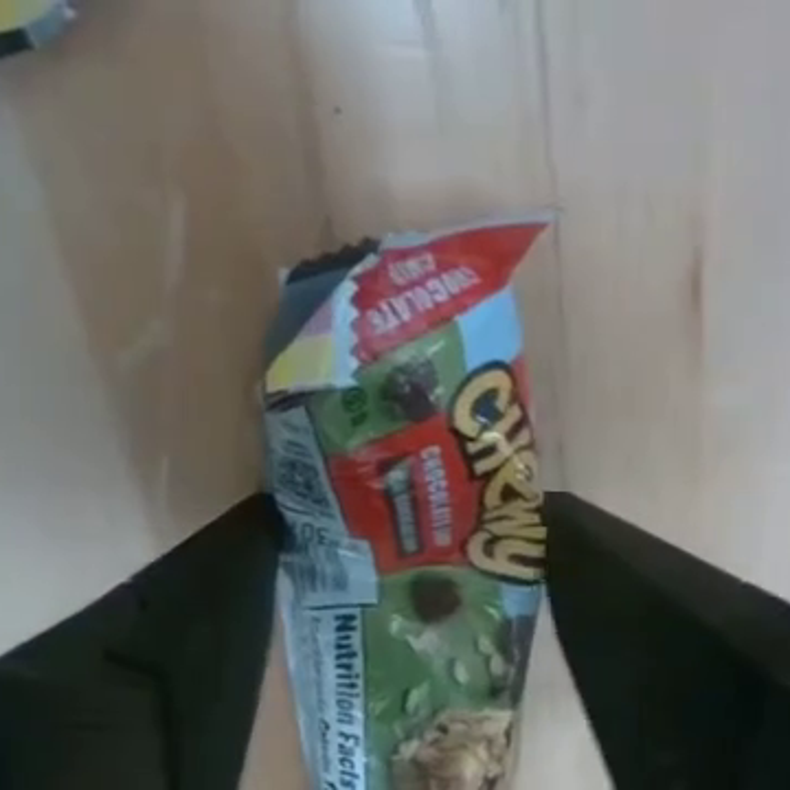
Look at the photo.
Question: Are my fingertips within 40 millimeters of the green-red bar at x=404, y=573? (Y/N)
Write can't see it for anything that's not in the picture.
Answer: Y

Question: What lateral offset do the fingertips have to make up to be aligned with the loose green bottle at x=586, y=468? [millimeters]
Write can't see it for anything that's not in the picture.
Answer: can't see it

